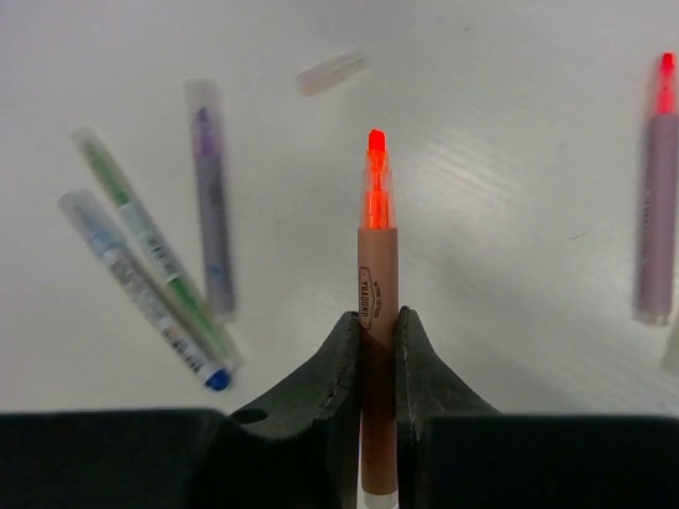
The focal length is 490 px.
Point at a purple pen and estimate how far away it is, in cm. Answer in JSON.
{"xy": [654, 296], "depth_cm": 18.7}
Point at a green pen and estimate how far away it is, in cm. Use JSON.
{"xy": [114, 181], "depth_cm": 25.3}
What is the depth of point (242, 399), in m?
0.233
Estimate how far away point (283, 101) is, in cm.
23.2
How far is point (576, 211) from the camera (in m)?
0.198
